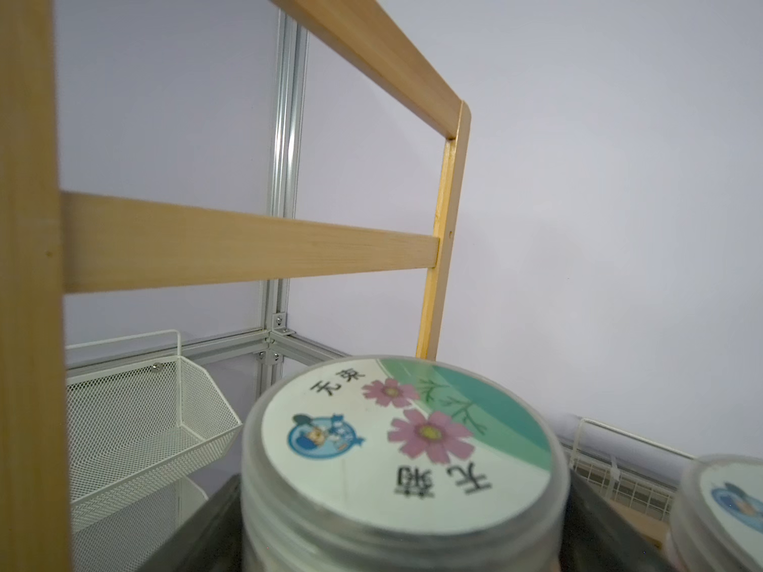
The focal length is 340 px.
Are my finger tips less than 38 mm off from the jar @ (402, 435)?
Yep

